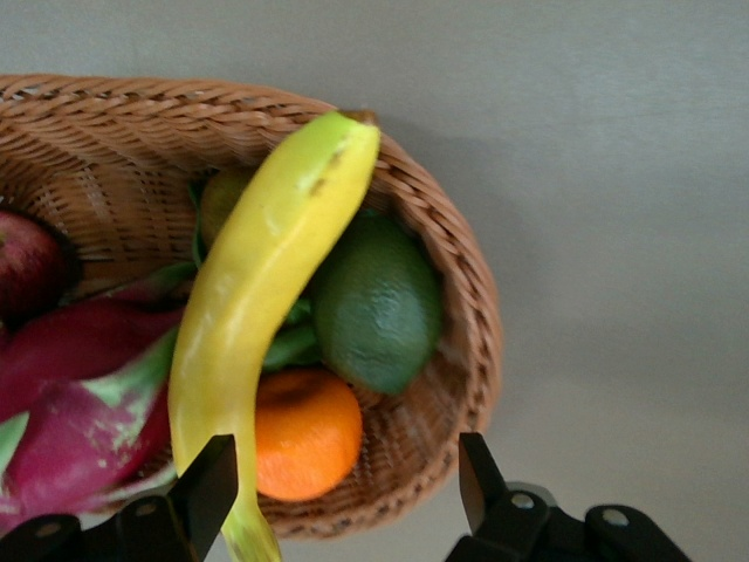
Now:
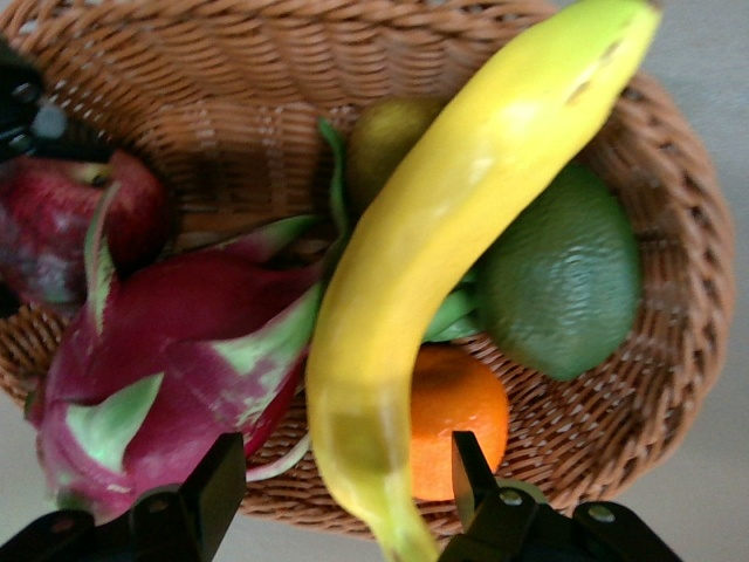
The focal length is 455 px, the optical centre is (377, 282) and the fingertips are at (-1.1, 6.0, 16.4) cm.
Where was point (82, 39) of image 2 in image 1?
out of view
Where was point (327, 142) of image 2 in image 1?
[192, 202]
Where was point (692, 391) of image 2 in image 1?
[482, 398]
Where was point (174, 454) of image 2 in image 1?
[57, 477]
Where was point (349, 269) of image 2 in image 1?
[187, 317]
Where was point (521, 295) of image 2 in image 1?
[341, 326]
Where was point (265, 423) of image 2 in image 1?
[143, 444]
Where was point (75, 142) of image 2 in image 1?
out of view
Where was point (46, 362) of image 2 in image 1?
out of view
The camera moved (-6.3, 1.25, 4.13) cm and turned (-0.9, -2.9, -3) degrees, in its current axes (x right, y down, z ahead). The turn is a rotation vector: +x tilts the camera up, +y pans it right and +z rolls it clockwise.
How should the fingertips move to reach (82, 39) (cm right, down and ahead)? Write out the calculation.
Same point in image 1: out of view, so can't triangulate
Depth: about 18.0 cm
Right of the camera: about -11.8 cm
Down from the camera: about -9.8 cm
Offset = (right, down, depth) - fingertips = (-11.8, -9.8, 18.0) - (-1.1, 6.0, 16.4) = (-10.7, -15.8, 1.6) cm
Would closing now pinch that exact spot? no
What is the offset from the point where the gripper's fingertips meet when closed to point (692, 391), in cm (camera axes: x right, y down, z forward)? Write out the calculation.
Same point in image 1: (482, 398)
Lens distortion: small
With the camera's turn undone = (482, 398) rotated by (0.9, 2.9, 3) degrees = (500, 398)
Parallax in x = 500 - 692 = -192 px
Pixels from centre = 500 - 377 = 123 px
Depth = (focal length * move right - pixels from centre * move ahead) / parallax = (455 * (-6.3) - 123 * 4.13) / (-192) = (-2866.5 - 507.99) / (-192) = -3374.49 / (-192) = 17.6 cm
Right of the camera: about 12.4 cm
Down from the camera: about 4.3 cm
Offset = (right, down, depth) - fingertips = (12.4, 4.3, 17.6) - (-1.1, 6.0, 16.4) = (13.5, -1.7, 1.2) cm
Would closing now pinch that exact spot? no
